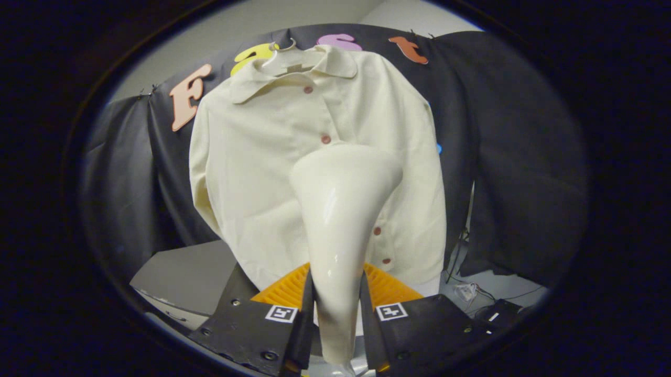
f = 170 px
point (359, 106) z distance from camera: 9 inches
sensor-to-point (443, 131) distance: 25 inches
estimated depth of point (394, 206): 11 inches
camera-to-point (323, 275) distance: 4 inches
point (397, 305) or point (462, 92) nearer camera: point (397, 305)
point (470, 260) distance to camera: 39 inches
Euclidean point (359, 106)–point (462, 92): 31 inches
